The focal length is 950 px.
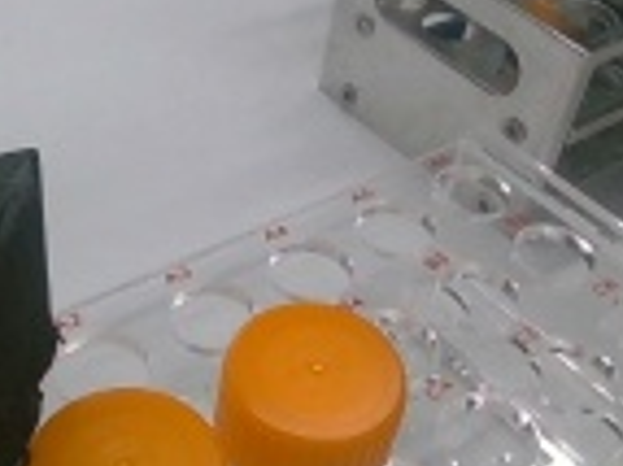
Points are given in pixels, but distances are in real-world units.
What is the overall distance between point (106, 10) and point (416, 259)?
24.0 cm

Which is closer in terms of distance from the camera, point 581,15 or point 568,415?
point 568,415

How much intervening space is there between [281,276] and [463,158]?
0.061m

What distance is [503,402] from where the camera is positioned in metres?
0.175

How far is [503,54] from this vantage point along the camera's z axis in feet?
0.976

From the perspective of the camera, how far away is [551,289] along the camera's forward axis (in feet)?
0.651

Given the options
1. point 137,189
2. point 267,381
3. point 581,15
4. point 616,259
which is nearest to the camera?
point 267,381

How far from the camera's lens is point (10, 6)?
0.381 m

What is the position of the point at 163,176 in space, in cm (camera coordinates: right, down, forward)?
(-5.0, -1.9, 31.6)

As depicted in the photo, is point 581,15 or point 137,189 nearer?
point 581,15

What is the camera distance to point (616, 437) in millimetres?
174

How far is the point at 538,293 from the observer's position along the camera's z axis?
0.196 m

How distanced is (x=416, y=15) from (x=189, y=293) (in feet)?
0.565

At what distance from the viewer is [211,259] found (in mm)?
190

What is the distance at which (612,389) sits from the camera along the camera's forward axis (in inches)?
7.14

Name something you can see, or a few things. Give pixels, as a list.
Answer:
- clear plastic rack (490, 311)

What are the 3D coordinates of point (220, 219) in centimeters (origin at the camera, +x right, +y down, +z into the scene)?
(-3.0, -0.4, 30.5)
